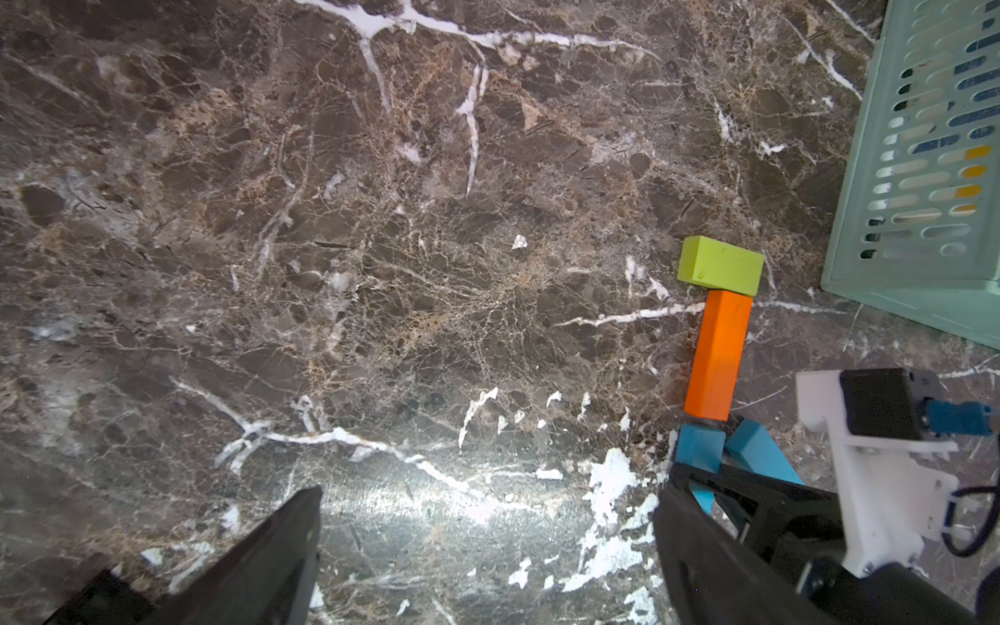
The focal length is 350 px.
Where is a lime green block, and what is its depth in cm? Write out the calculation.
Pixel: (716, 265)
Endpoints: (715, 288), (726, 243)
Apparent size = sqrt((726 - 715)^2 + (288 - 243)^2) = 46 px
Actual size: about 3.2 cm
Depth = focal length * actual size / apparent size = 350 * 3.2 / 46 = 24.3 cm
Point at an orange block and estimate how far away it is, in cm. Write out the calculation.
Pixel: (727, 307)
Endpoints: (705, 417), (731, 292)
Apparent size = sqrt((731 - 705)^2 + (417 - 292)^2) = 128 px
Actual size: about 8.8 cm
Depth = focal length * actual size / apparent size = 350 * 8.8 / 128 = 24.1 cm
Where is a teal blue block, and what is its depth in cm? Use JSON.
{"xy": [751, 448], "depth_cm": 27.0}
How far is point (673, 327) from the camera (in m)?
0.263
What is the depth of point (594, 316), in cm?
24.5
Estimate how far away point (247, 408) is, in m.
0.194
